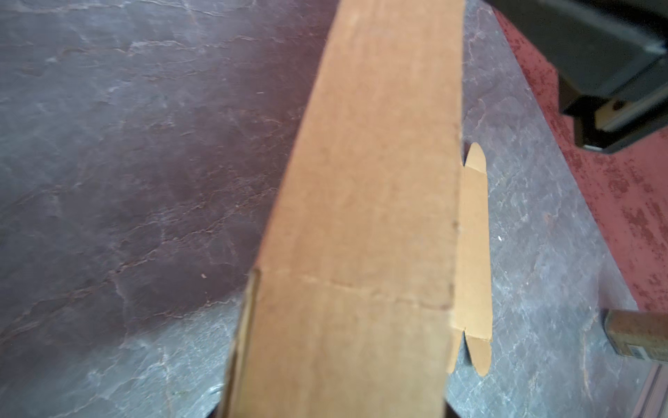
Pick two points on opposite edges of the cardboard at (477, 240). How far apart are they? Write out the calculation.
Physical size ~ 24.6 cm
Edges: (470, 353), (483, 153)
Size in pixels = sqrt((483 - 470)**2 + (353 - 153)**2) = 200 px
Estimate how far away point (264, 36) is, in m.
0.245
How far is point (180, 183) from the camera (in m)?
0.180
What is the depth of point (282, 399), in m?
0.038
